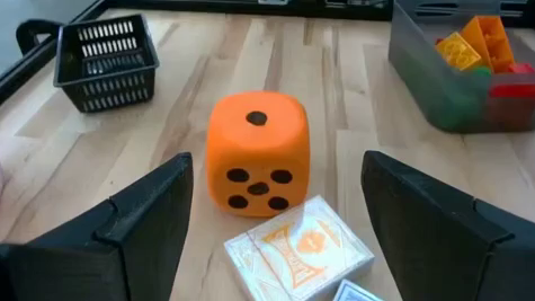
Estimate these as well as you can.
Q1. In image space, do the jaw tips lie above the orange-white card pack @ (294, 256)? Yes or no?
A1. Yes.

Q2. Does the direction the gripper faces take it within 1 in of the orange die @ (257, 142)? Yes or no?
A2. No

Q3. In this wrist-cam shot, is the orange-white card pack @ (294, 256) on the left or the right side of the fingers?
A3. Right, no doubt.

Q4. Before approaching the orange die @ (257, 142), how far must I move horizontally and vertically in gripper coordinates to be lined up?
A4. Go 0.1 in left and 2.5 in down.

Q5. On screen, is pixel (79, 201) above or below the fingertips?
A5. In the photo, pixel (79, 201) is below the fingertips.

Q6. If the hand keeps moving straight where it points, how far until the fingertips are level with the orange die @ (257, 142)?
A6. 5.8 in.

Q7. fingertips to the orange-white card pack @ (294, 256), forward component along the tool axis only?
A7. Around 4.5 in forward.

